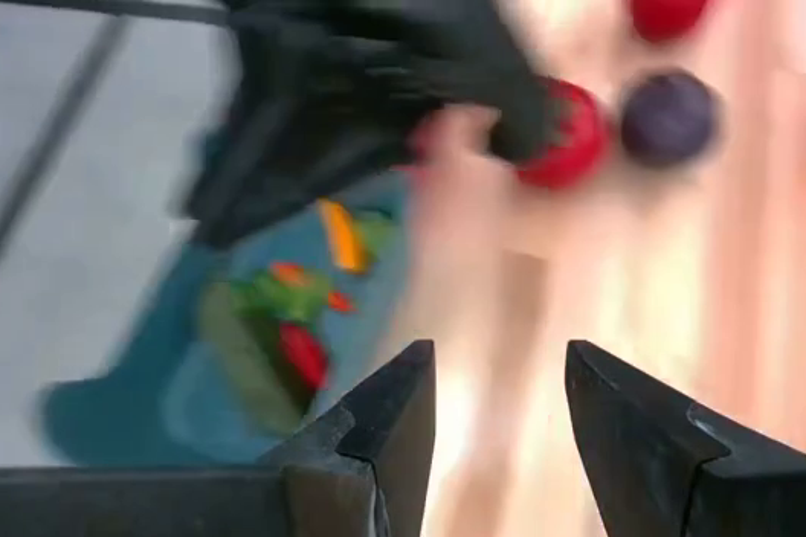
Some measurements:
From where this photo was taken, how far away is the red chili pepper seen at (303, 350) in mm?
About 301 millimetres
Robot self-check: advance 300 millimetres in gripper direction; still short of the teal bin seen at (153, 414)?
No
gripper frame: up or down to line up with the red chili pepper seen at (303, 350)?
Down
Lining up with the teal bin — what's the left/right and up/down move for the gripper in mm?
194 millimetres to the left and 123 millimetres down
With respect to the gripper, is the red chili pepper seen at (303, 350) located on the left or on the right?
Left
